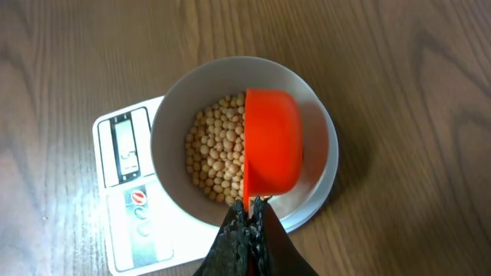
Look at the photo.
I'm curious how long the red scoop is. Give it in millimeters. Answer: 58mm
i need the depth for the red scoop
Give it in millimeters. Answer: 121mm
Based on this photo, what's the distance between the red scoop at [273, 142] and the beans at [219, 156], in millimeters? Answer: 83mm
